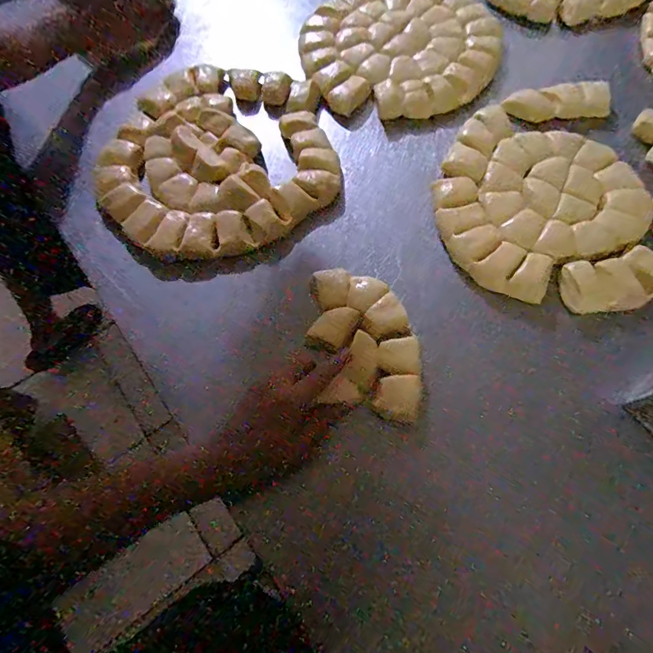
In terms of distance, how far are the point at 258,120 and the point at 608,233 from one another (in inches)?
17.58

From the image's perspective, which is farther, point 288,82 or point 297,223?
point 288,82

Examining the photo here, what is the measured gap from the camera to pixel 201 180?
48.7 centimetres

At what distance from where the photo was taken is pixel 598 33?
0.56 meters

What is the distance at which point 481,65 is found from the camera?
538 mm

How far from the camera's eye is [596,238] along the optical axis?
1.430 feet

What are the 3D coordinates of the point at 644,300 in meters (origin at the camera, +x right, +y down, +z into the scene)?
(0.312, -0.026, 0.402)

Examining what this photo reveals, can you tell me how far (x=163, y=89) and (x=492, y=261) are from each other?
47.3 cm

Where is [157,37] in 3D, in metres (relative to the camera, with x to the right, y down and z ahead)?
(-0.267, -0.458, 0.666)

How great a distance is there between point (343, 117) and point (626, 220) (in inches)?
13.98

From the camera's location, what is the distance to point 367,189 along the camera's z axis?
50.3 cm

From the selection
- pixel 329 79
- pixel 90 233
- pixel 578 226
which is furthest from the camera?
pixel 329 79

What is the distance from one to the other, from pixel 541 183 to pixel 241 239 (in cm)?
34.7

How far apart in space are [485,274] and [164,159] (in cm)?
39.7

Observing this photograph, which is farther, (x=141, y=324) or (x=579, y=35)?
(x=579, y=35)

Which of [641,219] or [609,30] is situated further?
[609,30]

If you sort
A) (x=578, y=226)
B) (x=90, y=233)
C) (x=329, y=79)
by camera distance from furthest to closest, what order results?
(x=329, y=79), (x=90, y=233), (x=578, y=226)

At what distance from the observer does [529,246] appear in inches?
17.23

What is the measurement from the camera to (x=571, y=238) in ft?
1.43

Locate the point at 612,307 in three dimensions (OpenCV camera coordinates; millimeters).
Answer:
(282, -19, 404)

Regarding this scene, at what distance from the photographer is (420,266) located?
455 mm

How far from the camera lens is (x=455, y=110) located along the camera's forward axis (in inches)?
20.86

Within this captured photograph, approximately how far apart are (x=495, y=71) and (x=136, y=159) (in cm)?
47.7
